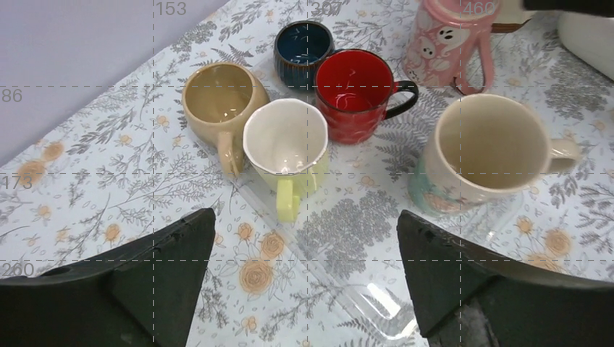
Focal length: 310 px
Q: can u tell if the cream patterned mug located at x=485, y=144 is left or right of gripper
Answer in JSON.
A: {"result": "right"}
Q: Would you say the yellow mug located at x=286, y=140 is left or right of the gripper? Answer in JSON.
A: {"result": "left"}
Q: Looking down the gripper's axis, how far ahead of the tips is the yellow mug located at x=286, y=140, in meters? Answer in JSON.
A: {"result_m": 0.161}
